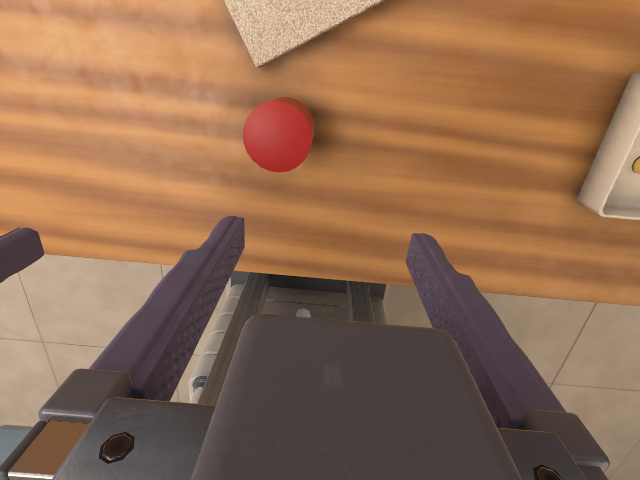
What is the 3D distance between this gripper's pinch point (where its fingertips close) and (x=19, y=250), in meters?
0.157

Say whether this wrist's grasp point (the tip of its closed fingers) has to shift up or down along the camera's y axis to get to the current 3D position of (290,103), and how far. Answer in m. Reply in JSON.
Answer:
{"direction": "up", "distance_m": 0.136}

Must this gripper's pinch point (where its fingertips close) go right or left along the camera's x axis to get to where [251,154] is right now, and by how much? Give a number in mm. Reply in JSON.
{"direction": "left", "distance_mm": 74}

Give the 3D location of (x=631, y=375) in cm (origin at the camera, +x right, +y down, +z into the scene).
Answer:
(145.2, 63.1, 158.7)

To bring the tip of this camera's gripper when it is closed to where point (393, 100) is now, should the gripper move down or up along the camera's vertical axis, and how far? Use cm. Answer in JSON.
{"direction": "up", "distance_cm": 16.4}

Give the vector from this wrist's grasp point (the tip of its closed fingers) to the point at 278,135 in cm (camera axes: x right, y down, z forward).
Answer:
(-4.5, -10.4, 16.9)

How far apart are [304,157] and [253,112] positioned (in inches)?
2.58

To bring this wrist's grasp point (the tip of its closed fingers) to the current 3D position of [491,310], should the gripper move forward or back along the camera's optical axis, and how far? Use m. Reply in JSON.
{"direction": "back", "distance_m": 0.057}

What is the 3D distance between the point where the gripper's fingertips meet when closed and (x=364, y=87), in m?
0.291

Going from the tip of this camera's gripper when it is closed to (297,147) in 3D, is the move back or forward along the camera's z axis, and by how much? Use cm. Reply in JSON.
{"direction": "forward", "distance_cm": 17.4}

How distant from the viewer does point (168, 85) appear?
0.398 metres

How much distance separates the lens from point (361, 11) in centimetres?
34.8

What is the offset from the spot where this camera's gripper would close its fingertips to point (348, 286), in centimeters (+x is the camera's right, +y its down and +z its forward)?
(8.2, 14.0, 85.8)

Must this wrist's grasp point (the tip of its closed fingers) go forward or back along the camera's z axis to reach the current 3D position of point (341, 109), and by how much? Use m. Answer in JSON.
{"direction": "forward", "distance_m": 0.237}

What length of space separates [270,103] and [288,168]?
0.213 ft

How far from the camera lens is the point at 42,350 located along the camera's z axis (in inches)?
62.81

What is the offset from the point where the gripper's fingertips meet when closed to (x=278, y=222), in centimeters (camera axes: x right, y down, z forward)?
(-6.1, -2.4, 30.2)

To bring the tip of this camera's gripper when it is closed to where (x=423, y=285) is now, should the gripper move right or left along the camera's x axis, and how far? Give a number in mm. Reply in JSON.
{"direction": "right", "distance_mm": 40}

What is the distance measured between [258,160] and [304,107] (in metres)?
0.087

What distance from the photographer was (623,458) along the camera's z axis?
6.076 feet
